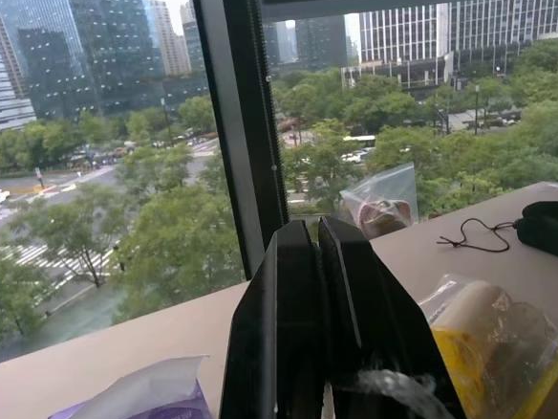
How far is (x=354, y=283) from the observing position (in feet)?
0.222

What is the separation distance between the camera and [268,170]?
0.784 m

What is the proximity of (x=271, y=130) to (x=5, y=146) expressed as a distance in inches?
23.85

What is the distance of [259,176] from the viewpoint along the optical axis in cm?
78.4

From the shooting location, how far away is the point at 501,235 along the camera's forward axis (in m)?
0.545

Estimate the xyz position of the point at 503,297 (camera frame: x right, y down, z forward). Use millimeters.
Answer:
(217, 85, 364)

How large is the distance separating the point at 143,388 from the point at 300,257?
249 millimetres

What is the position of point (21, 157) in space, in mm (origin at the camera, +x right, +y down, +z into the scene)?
(-585, -119, 848)

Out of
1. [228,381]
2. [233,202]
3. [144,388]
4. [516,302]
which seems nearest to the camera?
[228,381]

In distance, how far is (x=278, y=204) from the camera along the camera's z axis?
0.807 m

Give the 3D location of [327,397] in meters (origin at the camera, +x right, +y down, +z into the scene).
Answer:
(0.009, 0.034, 0.068)

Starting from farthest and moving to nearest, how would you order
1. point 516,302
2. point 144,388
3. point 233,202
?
point 233,202 > point 516,302 > point 144,388

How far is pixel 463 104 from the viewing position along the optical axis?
1.153m

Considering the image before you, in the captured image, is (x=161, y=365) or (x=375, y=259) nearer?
(x=375, y=259)

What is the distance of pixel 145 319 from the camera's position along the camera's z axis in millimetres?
468

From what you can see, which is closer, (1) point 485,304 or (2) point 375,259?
(2) point 375,259

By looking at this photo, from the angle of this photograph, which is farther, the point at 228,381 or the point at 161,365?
the point at 161,365

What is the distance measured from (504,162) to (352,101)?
24.34 inches

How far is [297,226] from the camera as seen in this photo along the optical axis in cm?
9.3

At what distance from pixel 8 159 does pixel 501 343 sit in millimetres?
984

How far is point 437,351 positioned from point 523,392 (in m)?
0.302

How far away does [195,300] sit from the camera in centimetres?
48.3

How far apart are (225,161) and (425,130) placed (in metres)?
0.647
